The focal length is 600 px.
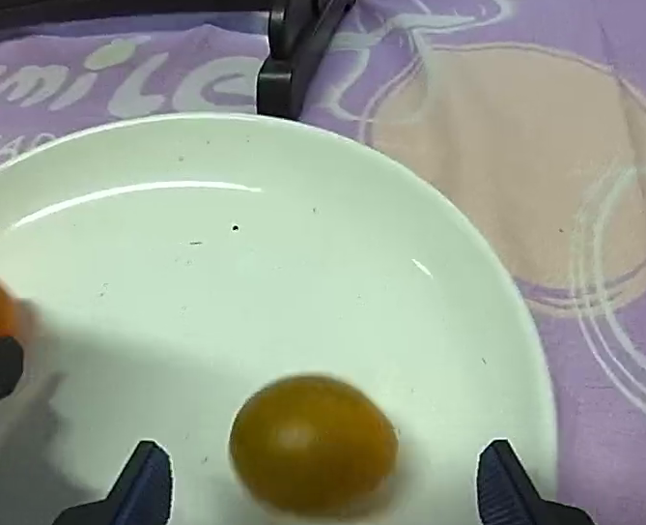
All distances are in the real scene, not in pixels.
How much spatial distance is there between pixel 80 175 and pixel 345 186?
4.45 inches

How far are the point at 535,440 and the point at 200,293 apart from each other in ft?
0.415

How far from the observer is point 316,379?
0.491 ft

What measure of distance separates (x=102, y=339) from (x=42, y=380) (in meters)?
0.027

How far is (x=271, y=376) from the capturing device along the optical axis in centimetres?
18.6

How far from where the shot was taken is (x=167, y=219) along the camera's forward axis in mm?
232

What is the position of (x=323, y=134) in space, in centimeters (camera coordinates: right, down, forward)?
(0.0, -4.8, 22.2)

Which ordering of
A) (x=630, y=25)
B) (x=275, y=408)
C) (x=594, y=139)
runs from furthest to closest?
1. (x=630, y=25)
2. (x=594, y=139)
3. (x=275, y=408)

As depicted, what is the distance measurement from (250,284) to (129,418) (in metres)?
0.064

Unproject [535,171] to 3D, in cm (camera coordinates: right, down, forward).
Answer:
(8.8, -3.9, 23.6)

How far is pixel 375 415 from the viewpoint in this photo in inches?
5.73

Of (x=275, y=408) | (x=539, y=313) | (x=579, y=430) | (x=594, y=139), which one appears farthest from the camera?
(x=594, y=139)

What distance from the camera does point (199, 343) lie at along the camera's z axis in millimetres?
197

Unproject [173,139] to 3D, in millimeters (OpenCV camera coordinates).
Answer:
(-62, -51, 237)

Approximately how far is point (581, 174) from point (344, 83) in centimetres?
12.9

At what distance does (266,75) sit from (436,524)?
8.45 inches

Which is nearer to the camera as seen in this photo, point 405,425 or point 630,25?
point 405,425

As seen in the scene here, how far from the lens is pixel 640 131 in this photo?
24.5cm

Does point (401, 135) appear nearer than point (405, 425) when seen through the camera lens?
No

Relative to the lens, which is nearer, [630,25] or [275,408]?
[275,408]

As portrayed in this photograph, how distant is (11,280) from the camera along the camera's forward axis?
0.715 feet

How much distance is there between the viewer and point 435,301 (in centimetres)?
18.6

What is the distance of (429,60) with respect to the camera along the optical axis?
0.292m
